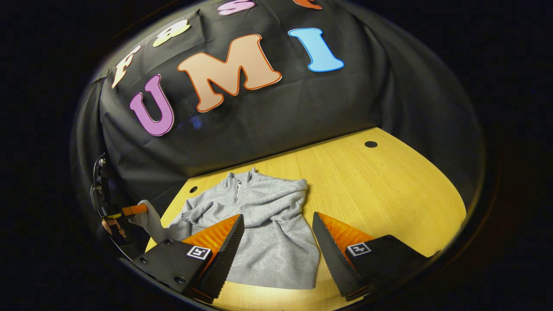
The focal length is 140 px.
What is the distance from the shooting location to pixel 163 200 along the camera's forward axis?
2.124 ft

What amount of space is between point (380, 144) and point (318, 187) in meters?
0.338

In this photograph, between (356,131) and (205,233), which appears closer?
(205,233)

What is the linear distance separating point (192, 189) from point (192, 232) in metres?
0.339

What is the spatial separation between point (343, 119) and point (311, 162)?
0.883ft

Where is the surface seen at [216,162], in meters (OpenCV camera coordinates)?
(-0.306, 0.019, 0.664)

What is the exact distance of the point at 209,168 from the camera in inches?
26.99

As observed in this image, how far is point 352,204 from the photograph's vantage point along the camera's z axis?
29.1 centimetres

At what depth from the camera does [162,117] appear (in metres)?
0.464

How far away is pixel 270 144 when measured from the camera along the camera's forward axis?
61.8cm

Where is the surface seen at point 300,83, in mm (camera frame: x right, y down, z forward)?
(96, -341, 469)

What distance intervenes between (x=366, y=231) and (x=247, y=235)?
11.10 inches

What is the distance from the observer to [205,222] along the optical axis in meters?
0.359

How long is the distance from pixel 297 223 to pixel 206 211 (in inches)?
12.42

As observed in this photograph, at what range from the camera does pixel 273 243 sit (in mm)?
262

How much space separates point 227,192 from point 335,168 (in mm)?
410

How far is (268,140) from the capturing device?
608 mm

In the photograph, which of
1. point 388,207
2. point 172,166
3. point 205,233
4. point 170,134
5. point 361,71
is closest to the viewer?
point 205,233

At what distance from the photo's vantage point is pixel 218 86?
0.454 m

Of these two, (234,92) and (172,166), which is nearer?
(234,92)

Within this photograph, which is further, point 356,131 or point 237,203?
point 356,131

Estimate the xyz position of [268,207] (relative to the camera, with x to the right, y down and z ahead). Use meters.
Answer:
(-0.020, 0.141, 0.332)

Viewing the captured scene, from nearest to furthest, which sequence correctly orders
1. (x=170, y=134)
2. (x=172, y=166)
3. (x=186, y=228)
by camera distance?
1. (x=186, y=228)
2. (x=170, y=134)
3. (x=172, y=166)
